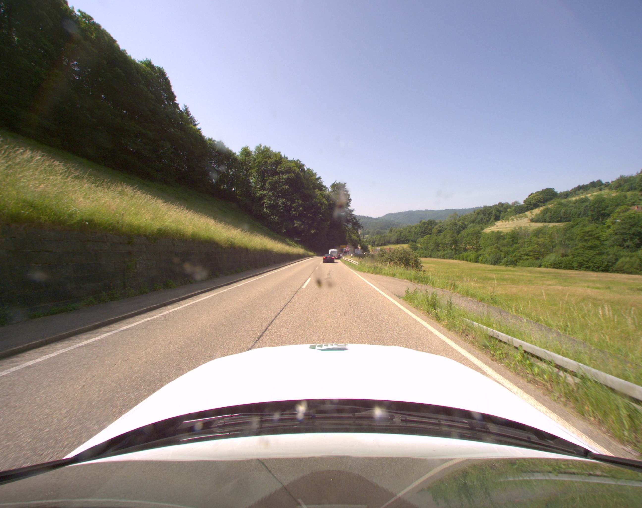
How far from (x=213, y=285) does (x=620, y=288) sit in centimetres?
7032

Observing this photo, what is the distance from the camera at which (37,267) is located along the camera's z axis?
5.45m

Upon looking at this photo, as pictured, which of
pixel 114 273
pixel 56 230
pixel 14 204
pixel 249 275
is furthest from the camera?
pixel 249 275

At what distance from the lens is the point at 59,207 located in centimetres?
624

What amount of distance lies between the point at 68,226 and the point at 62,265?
1.04 meters

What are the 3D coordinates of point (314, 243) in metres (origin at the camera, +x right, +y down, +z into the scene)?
(-3.47, -2.82, 73.35)

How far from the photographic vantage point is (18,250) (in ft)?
16.9

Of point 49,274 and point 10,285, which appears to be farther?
point 49,274

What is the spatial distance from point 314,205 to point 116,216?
65.6 m

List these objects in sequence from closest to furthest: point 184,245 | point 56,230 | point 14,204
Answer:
point 14,204 < point 56,230 < point 184,245

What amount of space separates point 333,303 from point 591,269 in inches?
4416

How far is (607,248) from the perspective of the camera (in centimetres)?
7964

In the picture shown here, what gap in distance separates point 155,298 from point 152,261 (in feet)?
6.99

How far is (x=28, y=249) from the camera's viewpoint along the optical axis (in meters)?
5.33

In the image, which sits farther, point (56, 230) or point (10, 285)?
point (56, 230)

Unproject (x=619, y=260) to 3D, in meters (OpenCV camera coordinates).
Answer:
(91.09, 2.43, 74.39)

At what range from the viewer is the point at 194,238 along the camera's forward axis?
479 inches

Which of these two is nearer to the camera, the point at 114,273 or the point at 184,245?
the point at 114,273

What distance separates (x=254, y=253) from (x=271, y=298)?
14316mm

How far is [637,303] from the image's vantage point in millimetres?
30832

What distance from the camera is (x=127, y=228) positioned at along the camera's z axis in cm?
817

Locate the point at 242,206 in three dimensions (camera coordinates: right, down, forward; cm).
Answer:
(-2642, -1422, 7621)

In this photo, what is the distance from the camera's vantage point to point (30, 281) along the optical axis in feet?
17.3
